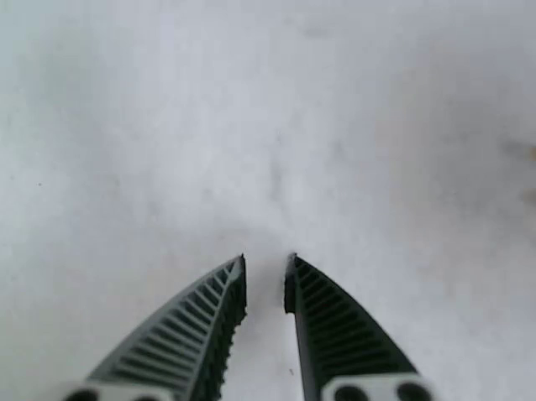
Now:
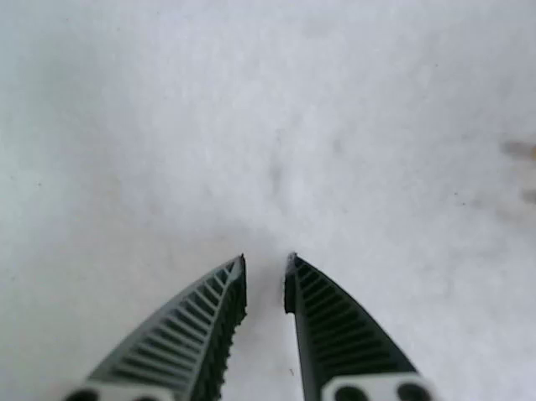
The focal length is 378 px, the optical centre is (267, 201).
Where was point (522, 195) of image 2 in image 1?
[522, 196]
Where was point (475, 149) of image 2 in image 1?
[475, 150]
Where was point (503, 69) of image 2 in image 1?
[504, 69]
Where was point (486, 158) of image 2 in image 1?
[486, 159]
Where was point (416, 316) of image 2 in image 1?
[415, 317]
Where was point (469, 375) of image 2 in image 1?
[468, 376]
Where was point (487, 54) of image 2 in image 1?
[487, 54]
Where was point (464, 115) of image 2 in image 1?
[464, 116]
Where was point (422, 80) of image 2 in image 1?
[421, 81]
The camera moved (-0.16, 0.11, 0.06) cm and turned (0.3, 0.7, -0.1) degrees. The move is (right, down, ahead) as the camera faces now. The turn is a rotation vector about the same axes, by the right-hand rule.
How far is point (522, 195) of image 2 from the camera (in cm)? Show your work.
Same point in image 1: (522, 196)
Lens distortion: small
Without the rotation = (522, 196) rotated by (-0.3, -0.7, 0.1) degrees = (515, 198)
Shift in x = 515 - 522 = -7 px, too small to triangulate
Depth by eye ≈ 11.8 cm
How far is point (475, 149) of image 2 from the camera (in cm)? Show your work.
Same point in image 1: (475, 150)
Lens distortion: small
Without the rotation = (475, 150) rotated by (-0.3, -0.7, 0.1) degrees = (469, 153)
Shift in x = 469 - 475 = -6 px, too small to triangulate
Depth by eye ≈ 12.1 cm
